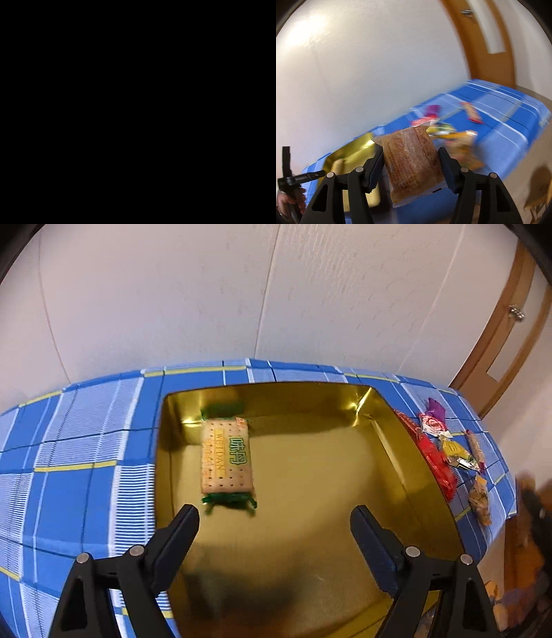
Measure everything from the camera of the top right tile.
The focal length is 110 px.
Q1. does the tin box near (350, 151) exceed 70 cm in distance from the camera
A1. No.

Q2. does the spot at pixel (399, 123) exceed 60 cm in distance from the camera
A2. No.

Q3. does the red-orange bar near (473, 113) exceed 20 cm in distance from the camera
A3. Yes.

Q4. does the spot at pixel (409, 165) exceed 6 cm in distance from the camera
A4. Yes.

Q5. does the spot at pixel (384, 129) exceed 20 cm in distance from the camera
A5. Yes.

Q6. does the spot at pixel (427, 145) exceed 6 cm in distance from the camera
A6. Yes.

